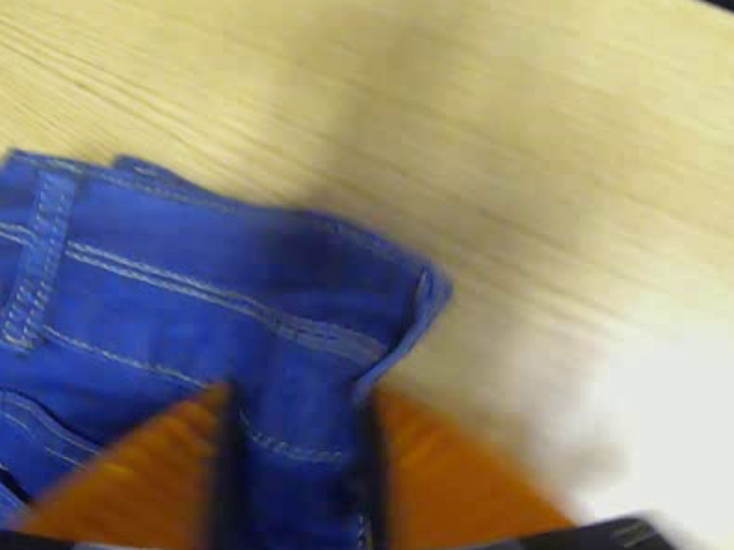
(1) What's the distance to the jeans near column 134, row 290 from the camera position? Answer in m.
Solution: Looks like 0.162m.
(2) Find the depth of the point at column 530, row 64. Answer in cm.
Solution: Somewhere near 16.8cm.
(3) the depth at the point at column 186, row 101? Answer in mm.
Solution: 187mm or so.
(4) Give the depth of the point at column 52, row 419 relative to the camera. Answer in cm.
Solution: The depth is 15.4cm.
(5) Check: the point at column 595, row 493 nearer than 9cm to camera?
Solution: nope
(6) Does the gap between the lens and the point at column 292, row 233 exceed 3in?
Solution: yep
